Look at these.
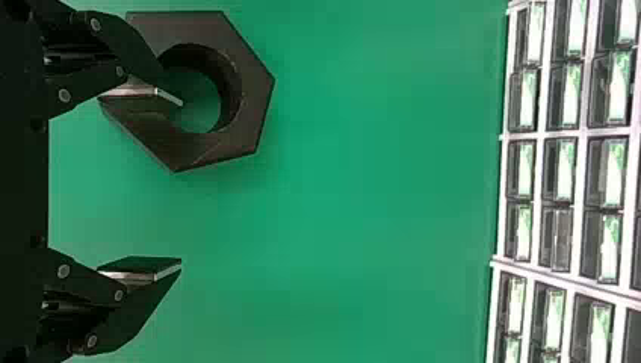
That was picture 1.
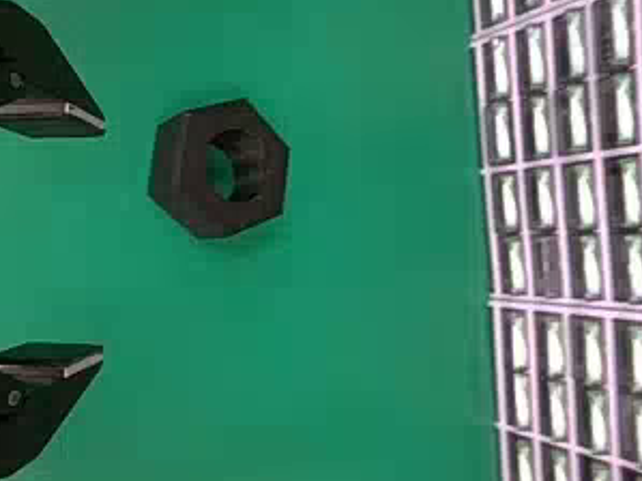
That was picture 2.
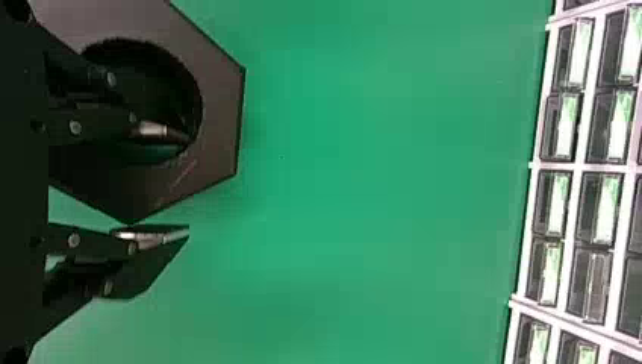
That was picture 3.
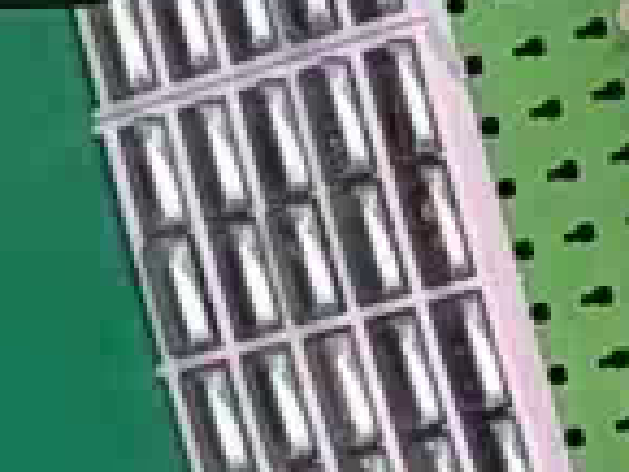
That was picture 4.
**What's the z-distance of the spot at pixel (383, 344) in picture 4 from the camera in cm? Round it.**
approximately 59 centimetres

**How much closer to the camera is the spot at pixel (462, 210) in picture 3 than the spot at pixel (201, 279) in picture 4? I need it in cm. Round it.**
29 centimetres

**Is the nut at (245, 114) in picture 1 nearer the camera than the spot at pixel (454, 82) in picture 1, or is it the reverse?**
the nut at (245, 114) in picture 1

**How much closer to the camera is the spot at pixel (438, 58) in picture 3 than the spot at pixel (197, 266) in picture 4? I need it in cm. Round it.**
33 centimetres

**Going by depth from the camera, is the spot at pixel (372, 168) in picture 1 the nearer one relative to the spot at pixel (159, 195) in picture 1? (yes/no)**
no

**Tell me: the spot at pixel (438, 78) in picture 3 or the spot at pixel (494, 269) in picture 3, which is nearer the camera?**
the spot at pixel (438, 78) in picture 3

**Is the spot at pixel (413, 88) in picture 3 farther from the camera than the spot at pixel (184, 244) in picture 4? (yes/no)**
no

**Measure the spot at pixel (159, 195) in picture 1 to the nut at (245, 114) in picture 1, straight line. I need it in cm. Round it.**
approximately 8 centimetres

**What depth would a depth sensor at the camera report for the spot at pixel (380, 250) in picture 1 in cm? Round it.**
approximately 33 centimetres

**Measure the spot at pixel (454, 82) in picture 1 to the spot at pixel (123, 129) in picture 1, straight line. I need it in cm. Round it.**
approximately 34 centimetres

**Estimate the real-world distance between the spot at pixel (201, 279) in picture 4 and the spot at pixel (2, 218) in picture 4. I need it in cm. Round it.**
approximately 13 centimetres

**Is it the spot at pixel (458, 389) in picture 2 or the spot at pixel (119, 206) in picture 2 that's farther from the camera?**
the spot at pixel (458, 389) in picture 2

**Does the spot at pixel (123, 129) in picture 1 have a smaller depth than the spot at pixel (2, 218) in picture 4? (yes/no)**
yes

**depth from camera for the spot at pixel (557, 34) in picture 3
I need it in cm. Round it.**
approximately 37 centimetres

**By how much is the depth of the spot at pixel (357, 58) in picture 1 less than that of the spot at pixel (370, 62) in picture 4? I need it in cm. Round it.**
29 centimetres

